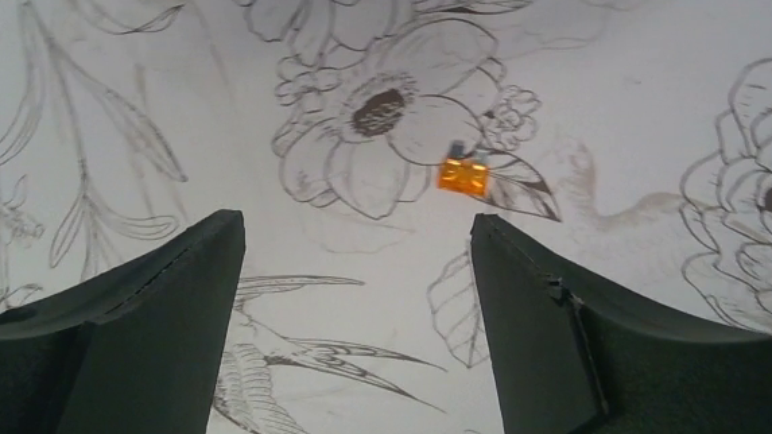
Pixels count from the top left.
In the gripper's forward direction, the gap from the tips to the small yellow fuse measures 1.8 inches.
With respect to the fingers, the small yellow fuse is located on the right.
